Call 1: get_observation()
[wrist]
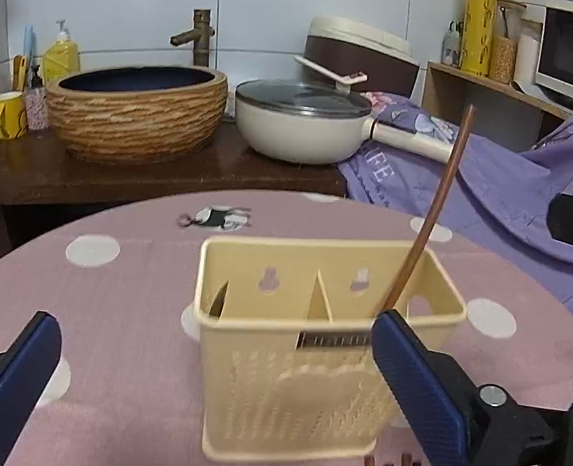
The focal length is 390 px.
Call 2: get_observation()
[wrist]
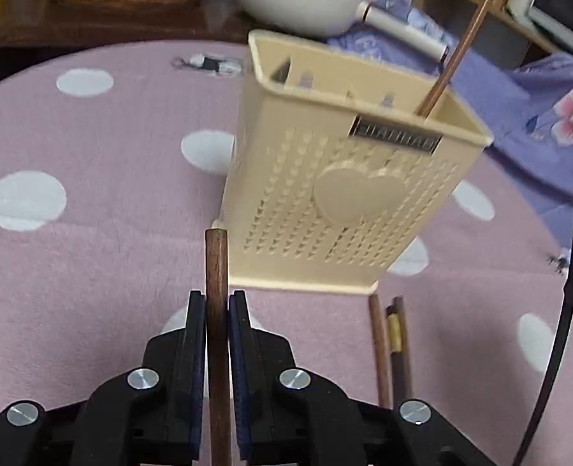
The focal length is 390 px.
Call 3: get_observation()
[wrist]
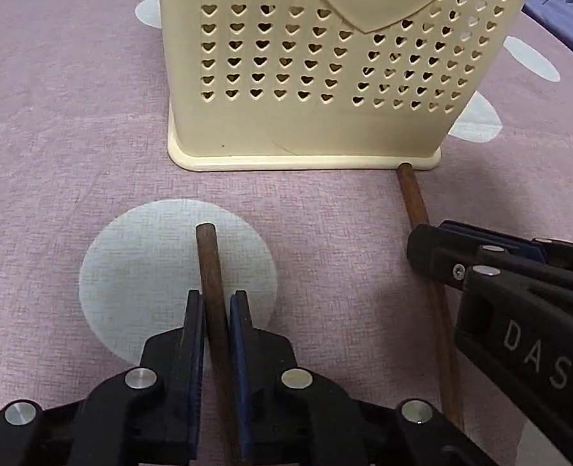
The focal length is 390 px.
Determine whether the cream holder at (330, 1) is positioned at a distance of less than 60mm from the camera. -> No.
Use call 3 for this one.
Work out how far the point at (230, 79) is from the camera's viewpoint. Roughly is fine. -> I'd estimate 129mm.
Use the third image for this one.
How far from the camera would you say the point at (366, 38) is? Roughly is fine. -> That's 118mm.
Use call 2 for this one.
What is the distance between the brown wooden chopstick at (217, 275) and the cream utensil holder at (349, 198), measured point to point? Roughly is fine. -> Looks like 113mm.
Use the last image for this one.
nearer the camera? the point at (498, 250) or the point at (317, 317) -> The point at (498, 250) is nearer the lens.
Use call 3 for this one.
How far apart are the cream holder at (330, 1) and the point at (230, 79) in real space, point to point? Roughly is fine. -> They're about 46mm apart.
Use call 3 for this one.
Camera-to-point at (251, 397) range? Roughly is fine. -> About 80mm.
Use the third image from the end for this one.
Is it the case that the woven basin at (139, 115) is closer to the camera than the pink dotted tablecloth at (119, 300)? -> No.
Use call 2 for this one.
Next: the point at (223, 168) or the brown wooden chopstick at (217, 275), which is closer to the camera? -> The brown wooden chopstick at (217, 275) is closer to the camera.
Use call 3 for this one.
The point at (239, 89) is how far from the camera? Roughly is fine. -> Approximately 132mm.
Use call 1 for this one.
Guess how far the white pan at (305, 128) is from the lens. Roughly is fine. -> 684mm, roughly.
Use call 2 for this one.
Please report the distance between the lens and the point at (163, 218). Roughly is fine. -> The camera is 296mm from the point at (163, 218).
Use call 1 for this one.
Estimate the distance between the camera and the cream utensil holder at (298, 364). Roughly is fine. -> It's about 193mm away.
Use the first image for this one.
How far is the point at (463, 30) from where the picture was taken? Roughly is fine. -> Estimated at 1016mm.
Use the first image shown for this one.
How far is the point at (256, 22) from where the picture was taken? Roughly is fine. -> Approximately 964mm.
